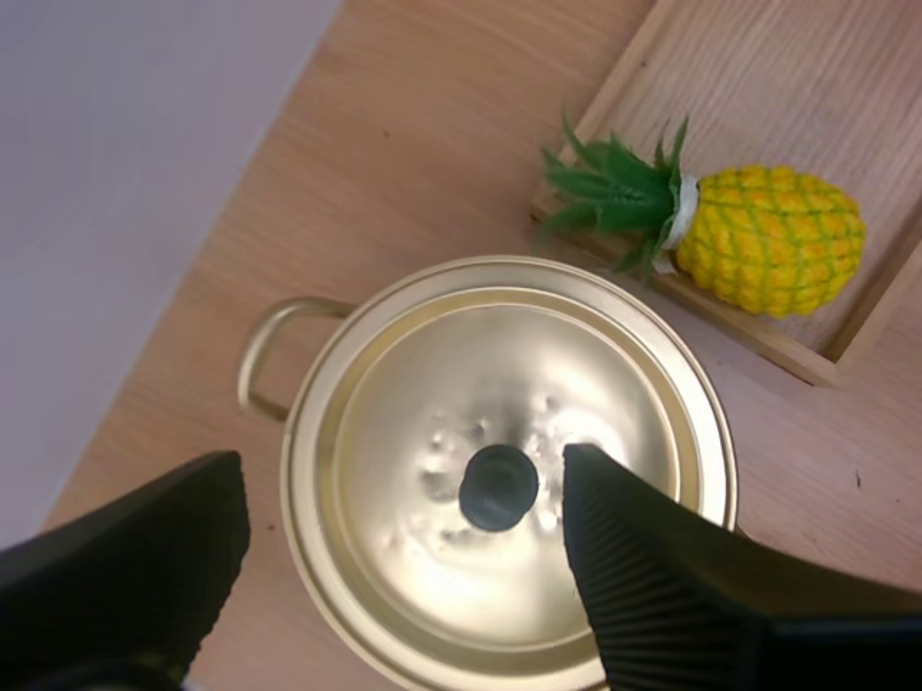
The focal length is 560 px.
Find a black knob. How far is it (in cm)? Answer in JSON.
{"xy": [500, 488], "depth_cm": 18.3}
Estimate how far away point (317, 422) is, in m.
0.219
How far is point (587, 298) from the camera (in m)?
0.210
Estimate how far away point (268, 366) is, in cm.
30.1
